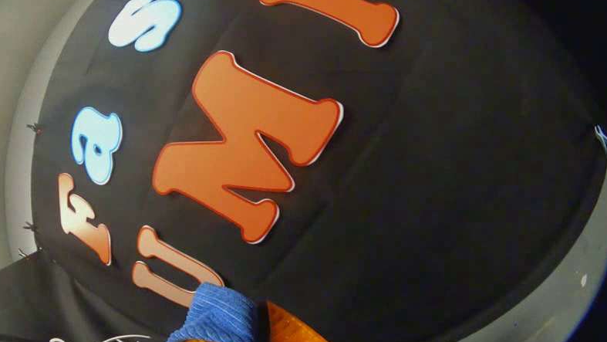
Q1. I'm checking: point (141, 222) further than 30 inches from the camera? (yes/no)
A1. no

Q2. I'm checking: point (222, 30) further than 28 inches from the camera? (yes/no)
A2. no

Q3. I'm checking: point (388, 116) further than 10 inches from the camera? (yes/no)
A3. yes

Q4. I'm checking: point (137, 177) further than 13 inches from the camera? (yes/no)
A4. yes

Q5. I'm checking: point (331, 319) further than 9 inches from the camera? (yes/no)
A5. yes

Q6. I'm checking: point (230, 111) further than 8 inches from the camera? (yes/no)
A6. yes

